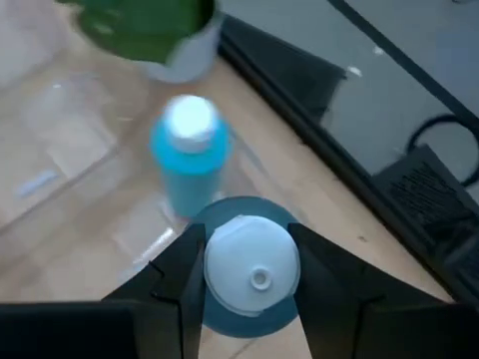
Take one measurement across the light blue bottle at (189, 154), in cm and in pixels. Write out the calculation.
Actual size ~ 4.7 cm
Edge pixels: (159, 165), (228, 141)
Size in pixels = sqrt((228 - 159)**2 + (165 - 141)**2) = 73 px
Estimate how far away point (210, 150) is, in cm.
20.0
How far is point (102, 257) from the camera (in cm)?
31.4
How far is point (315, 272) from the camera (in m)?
0.08
